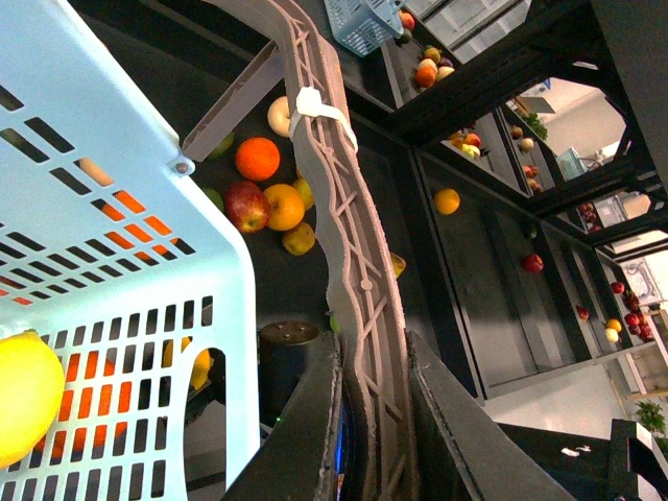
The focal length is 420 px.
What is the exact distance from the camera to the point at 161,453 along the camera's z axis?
0.27 meters

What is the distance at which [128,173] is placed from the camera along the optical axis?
0.23 m

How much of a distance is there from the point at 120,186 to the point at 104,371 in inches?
5.75

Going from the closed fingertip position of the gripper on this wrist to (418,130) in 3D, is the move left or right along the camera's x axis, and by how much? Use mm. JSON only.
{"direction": "right", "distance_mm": 228}

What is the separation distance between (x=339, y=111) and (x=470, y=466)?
10.4cm

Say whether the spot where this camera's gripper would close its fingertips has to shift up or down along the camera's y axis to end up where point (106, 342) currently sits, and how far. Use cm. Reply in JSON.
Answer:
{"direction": "down", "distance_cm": 4.1}

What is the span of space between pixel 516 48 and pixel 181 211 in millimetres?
948

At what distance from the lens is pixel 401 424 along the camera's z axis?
8.0 cm

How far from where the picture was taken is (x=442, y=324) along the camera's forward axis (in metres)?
1.00

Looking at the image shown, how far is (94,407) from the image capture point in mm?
280

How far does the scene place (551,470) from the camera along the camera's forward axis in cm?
28.1

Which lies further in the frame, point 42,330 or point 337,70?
point 42,330

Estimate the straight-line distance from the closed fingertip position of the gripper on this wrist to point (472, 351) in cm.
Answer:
95.7

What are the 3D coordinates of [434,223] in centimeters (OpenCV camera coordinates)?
(26.4, -8.2, 108.7)

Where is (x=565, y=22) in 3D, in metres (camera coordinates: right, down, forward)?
(0.478, -0.481, 0.850)

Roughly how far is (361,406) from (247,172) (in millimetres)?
687

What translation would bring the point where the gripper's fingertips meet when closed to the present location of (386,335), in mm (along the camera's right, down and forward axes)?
(3, -4, -11)

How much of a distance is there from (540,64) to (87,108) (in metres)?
1.05

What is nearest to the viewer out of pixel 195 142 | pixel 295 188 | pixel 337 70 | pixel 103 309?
pixel 337 70

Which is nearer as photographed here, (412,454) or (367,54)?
(412,454)

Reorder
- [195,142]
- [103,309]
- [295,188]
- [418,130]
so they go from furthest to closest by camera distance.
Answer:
1. [418,130]
2. [295,188]
3. [103,309]
4. [195,142]

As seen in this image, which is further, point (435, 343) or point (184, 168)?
point (435, 343)

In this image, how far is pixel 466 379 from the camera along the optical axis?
95.7cm

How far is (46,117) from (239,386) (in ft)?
0.56

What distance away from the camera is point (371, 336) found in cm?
8.8

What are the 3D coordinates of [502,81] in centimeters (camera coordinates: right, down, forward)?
(41.5, -42.7, 101.6)

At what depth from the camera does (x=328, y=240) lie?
10.5cm
